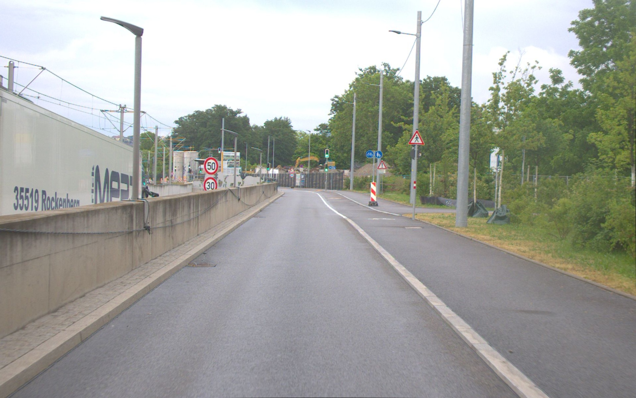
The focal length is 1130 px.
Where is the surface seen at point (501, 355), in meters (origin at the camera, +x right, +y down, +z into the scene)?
(1.56, 1.33, 9.52)

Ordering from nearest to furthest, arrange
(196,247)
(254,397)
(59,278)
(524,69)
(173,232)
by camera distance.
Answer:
(254,397), (59,278), (173,232), (196,247), (524,69)

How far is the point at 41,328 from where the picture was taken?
10252 mm

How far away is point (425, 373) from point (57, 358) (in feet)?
9.50

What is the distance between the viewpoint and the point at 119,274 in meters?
14.5

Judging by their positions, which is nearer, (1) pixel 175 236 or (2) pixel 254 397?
(2) pixel 254 397

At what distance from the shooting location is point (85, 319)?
433 inches

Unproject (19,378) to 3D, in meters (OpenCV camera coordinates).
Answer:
(-2.04, 1.26, 7.82)

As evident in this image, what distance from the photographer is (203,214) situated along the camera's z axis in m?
25.5

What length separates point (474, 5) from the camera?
3351cm

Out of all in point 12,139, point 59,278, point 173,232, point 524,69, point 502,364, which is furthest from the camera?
point 524,69

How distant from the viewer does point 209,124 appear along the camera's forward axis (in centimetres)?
3710

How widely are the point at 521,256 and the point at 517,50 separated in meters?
17.3

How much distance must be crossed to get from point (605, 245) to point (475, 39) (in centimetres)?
1192

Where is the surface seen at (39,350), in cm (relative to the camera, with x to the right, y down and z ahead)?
(-221, 123, 909)

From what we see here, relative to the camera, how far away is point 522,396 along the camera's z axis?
7.91 meters

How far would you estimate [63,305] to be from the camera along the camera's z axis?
449 inches

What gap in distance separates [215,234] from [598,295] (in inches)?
540

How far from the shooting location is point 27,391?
7921 mm

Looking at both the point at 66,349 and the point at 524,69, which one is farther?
the point at 524,69

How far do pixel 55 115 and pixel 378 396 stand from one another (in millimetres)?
11630

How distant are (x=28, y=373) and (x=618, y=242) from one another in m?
18.1
